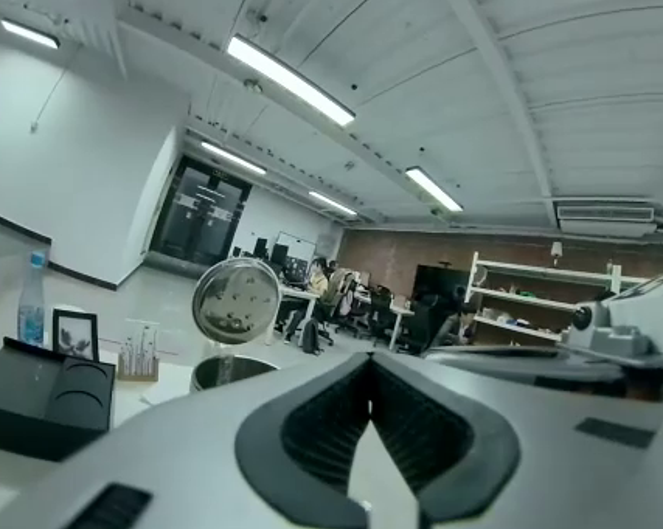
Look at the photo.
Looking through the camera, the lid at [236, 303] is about 13 inches away.
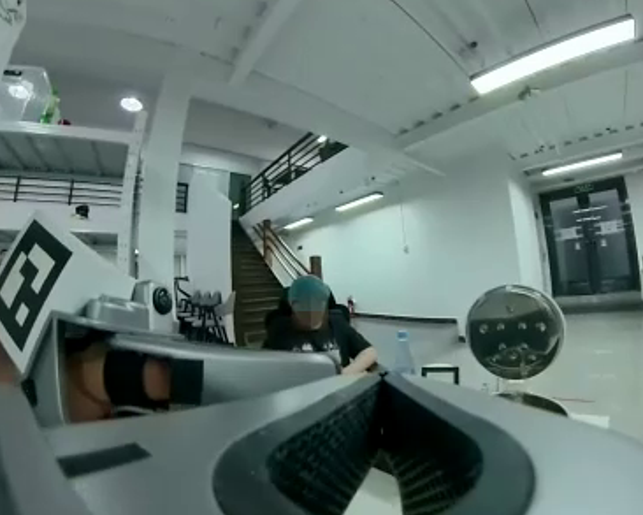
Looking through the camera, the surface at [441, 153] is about 136 inches away.
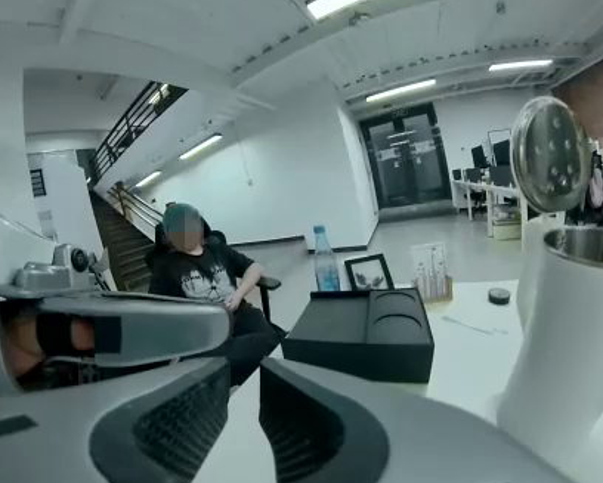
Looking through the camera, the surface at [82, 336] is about 3 inches away.
